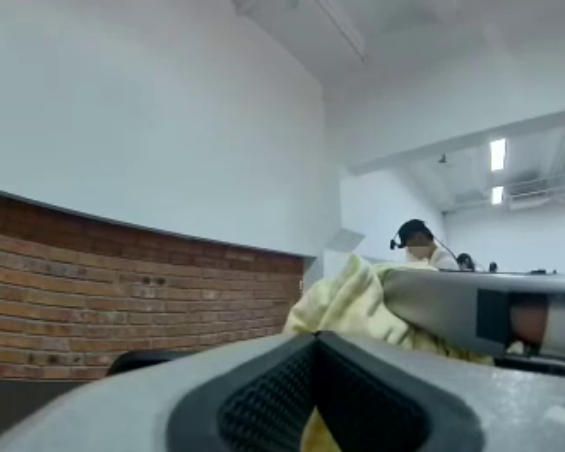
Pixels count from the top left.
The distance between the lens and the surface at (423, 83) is 1.61 metres.
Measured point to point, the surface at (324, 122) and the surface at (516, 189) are 5.20 metres apart.
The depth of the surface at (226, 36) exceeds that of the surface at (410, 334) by 1.36 metres.
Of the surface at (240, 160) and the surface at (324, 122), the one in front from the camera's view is the surface at (240, 160).
